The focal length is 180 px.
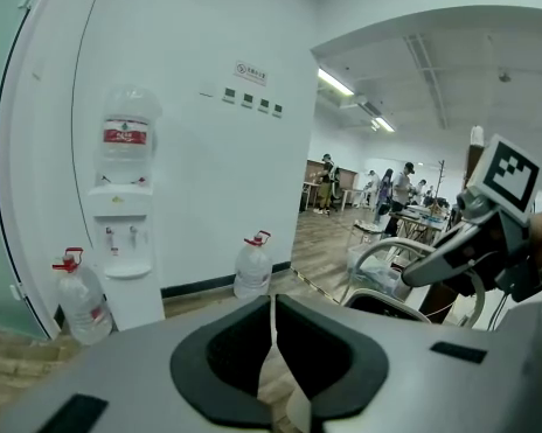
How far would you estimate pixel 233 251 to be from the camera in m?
1.315

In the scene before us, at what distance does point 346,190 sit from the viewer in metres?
4.740

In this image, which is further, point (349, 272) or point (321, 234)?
point (321, 234)

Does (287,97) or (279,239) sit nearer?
(287,97)

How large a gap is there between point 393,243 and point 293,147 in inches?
51.13

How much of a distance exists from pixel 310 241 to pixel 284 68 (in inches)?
83.71

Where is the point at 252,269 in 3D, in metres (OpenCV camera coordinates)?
(-0.122, 0.352, 1.148)

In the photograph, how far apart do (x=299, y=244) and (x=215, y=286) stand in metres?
1.354

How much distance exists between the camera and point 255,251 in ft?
3.828

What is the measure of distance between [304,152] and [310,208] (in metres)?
3.095

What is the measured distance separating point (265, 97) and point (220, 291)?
146.7 cm

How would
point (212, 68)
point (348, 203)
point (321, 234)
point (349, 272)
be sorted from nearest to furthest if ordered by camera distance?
point (212, 68) → point (349, 272) → point (321, 234) → point (348, 203)

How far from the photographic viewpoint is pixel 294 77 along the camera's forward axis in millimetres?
1150

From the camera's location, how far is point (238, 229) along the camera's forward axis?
4.229 ft

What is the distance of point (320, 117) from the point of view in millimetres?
3953

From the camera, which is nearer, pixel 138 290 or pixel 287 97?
pixel 138 290

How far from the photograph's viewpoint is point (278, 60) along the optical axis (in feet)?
3.385

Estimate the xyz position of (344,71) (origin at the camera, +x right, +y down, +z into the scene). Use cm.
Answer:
(142.1, -284.9, 272.0)

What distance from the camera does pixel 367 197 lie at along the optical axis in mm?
4948

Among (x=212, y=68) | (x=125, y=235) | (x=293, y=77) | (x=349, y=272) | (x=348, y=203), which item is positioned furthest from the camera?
(x=348, y=203)

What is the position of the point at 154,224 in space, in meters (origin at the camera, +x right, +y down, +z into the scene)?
(-0.695, 0.049, 0.947)

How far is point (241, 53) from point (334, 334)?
1.394 meters

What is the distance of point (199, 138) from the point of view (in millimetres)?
949
